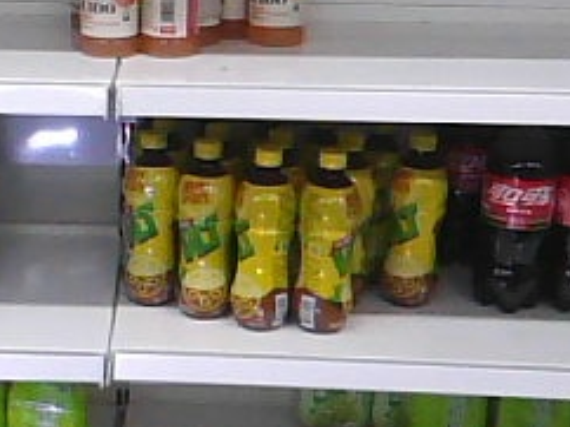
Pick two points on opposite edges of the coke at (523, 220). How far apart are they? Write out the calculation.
True size ≈ 7.3 cm
Edge pixels: (482, 216), (550, 223)
Size in pixels = sqrt((550 - 482)^2 + (223 - 216)^2) = 68 px
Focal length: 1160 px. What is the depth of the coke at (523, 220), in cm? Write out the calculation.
Depth = focal length * true size / size in pixels = 1160 * 7.3 / 68 = 124.5 cm
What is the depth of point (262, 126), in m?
1.286
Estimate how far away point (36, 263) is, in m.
1.470
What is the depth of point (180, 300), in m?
1.339
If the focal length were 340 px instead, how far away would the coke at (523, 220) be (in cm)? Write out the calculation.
Depth = focal length * true size / size in pixels = 340 * 7.3 / 68 = 36.5 cm
